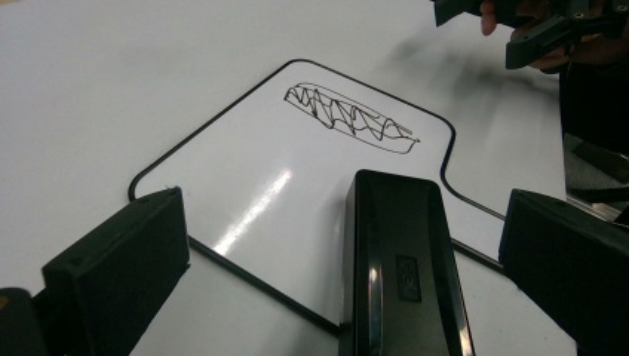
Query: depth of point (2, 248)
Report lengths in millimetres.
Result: 157 mm
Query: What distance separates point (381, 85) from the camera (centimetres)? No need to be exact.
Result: 31 cm
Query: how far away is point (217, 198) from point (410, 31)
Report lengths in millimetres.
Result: 335 mm
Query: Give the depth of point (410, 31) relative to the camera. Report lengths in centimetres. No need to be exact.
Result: 40 cm
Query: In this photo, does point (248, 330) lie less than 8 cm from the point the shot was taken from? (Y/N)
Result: N
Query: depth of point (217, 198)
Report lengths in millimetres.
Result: 191 mm
